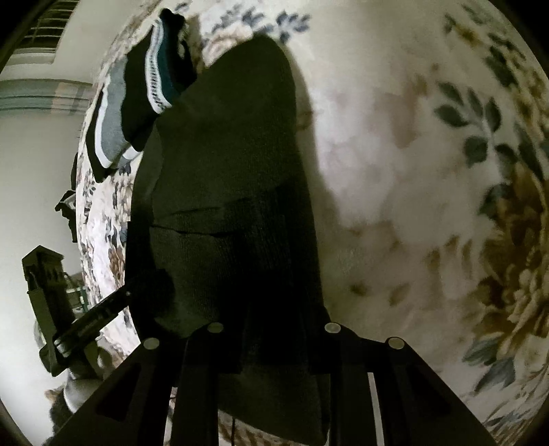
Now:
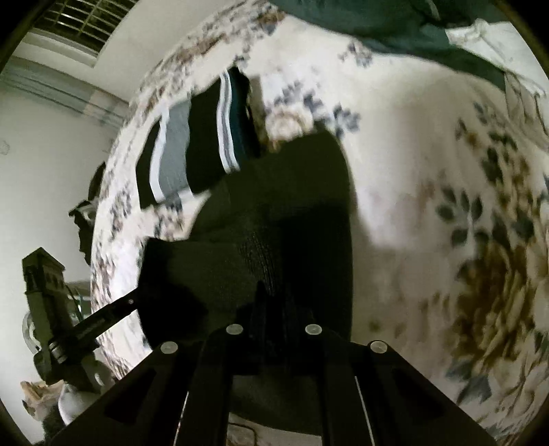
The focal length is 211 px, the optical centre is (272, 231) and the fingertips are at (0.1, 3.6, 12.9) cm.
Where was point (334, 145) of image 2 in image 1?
[274, 47]
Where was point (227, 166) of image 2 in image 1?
[158, 107]
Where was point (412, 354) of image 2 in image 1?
[419, 329]
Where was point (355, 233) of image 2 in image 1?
[314, 153]
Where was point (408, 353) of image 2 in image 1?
[412, 328]
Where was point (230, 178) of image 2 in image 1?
[160, 118]
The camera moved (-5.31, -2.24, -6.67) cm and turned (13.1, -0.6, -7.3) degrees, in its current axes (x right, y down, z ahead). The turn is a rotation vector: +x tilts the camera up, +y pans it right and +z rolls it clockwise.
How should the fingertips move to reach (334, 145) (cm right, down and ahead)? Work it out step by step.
In image 1: (274, 47)
Lens distortion: large, but it mostly cancels out here
Corrected for the turn = (274, 47) rotated by (-13.1, 0.6, 7.3) degrees = (293, 120)
Disparity in x = 293 - 334 = -41 px
Pixels from centre = 293 - 272 = 21 px
Depth = (focal length · move right - pixels from centre · move ahead) / disparity = (211 · (-5.31) - 21 · (-6.67)) / (-41) = (-1120.41 - (-140.07)) / (-41) = -980.34 / (-41) = 23.9 cm
Right of the camera ≈ 7.7 cm
Down from the camera ≈ -10.6 cm
Offset = (right, down, depth) - fingertips = (7.7, -10.6, 23.9) - (0.1, 3.6, 12.9) = (7.6, -14.2, 11.0) cm
Would closing now pinch that exact spot? no
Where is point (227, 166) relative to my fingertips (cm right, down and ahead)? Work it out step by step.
In image 1: (158, 107)
Lens distortion: too large to triangulate
Estimated depth ≈ 29.3 cm
Right of the camera ≈ -6.6 cm
Down from the camera ≈ -9.4 cm
Offset = (right, down, depth) - fingertips = (-6.6, -9.4, 29.3) - (0.1, 3.6, 12.9) = (-6.7, -13.0, 16.4) cm
Would closing now pinch that exact spot? no
